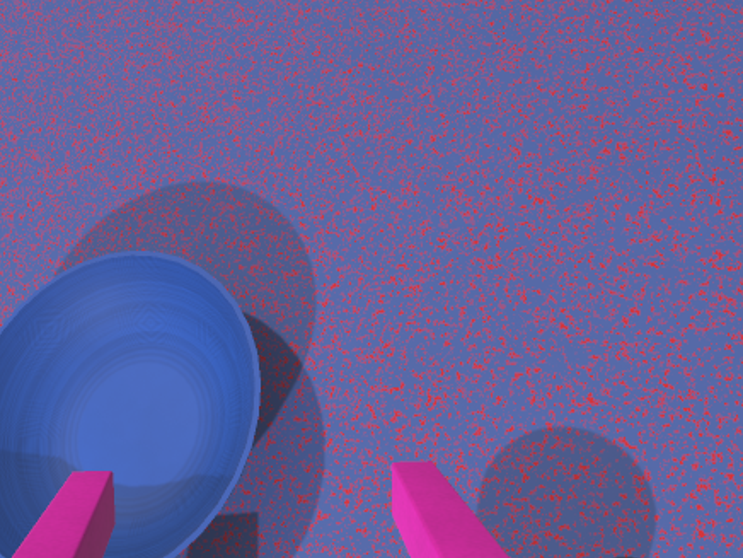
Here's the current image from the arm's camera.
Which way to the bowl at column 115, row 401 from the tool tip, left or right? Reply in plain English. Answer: Aligning the TCP with the bowl at column 115, row 401 requires a shift to the left.
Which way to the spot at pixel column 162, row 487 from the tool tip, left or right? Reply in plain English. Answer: Aligning the TCP with the spot at pixel column 162, row 487 requires a shift to the left.
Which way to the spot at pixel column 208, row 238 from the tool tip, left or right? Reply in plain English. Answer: Aligning the TCP with the spot at pixel column 208, row 238 requires a shift to the left.
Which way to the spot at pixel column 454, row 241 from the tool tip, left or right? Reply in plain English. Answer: Aligning the TCP with the spot at pixel column 454, row 241 requires a shift to the right.
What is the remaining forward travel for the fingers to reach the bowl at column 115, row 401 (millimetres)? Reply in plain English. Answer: In the gripper's forward direction, the gap from the tips to the bowl at column 115, row 401 measures 353 millimetres.
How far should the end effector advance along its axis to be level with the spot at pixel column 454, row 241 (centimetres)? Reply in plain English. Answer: Projected onto the approach axis, the distance from the fingertips to the spot at pixel column 454, row 241 comes to 32.5 centimetres.
